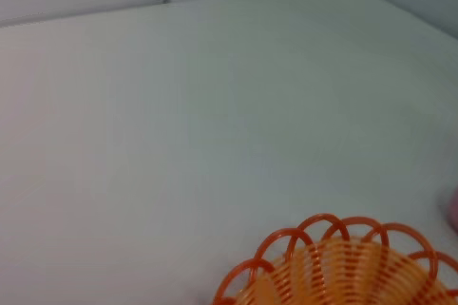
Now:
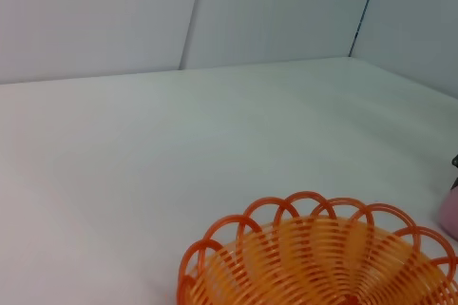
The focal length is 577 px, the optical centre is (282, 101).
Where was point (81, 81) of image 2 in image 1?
[55, 26]
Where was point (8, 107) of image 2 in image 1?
out of view
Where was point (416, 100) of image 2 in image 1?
[412, 36]
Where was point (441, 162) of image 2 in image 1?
[440, 125]
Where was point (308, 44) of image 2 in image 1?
out of view
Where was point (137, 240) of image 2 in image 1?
[134, 264]
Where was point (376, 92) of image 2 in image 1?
[372, 27]
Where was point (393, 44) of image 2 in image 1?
out of view
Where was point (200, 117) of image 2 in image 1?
[190, 75]
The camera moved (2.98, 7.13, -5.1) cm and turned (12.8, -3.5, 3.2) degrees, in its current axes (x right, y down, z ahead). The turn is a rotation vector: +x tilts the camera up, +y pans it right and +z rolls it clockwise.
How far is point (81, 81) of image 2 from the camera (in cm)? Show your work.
Same point in image 1: (55, 26)
Lens distortion: small
Without the rotation = (55, 26) rotated by (-12.8, 3.5, -3.2) degrees = (95, 167)
Disparity in y = 167 - 81 = 86 px
Pixels from centre = 167 - 101 = 66 px
Depth = (focal length * move down - pixels from centre * move ahead) / disparity = (577 * 7.13 - 66 * (-5.1)) / 86 = (4114.01 - (-336.6)) / 86 = 4450.61 / 86 = 51.8 cm
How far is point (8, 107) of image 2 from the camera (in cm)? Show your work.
Same point in image 1: out of view, so can't triangulate
Estimated depth ~ 42.7 cm
